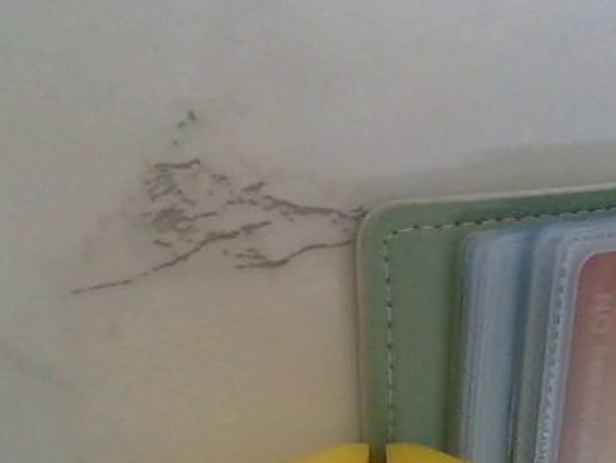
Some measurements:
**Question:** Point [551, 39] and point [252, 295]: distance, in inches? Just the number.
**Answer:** 2.1

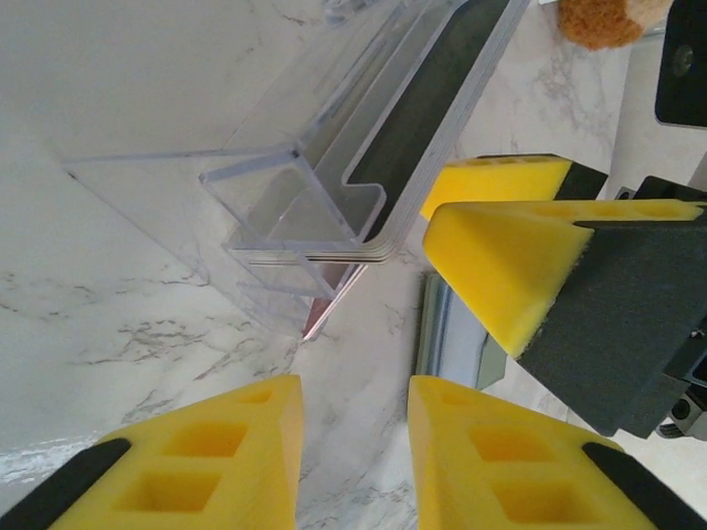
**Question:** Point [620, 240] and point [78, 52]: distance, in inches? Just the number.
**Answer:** 5.8

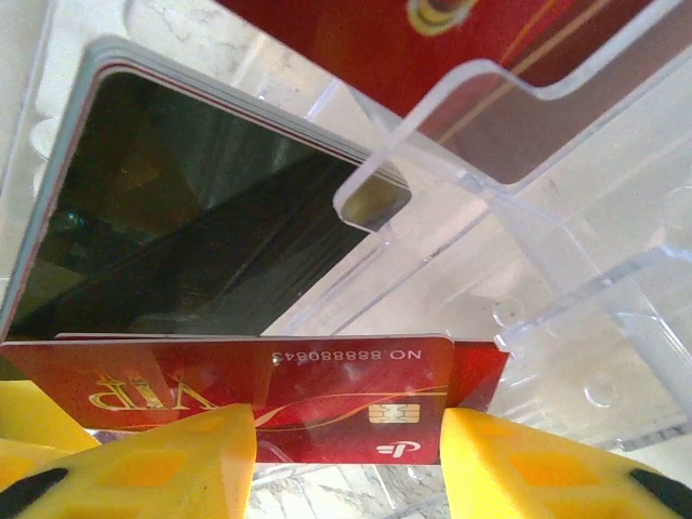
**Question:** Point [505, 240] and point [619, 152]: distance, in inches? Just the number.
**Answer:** 1.3

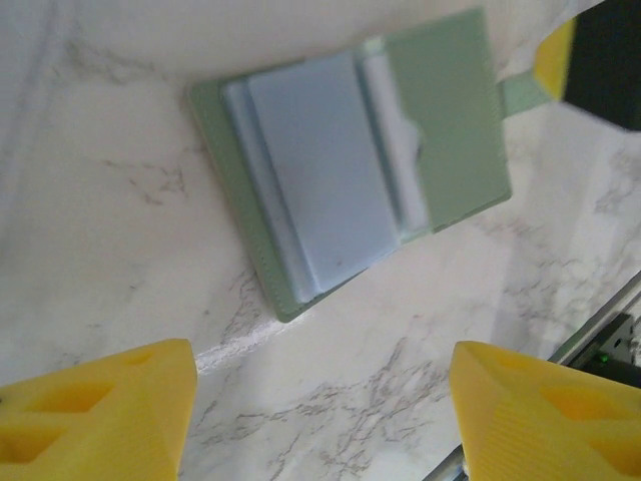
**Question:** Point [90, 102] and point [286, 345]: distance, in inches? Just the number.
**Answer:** 4.9

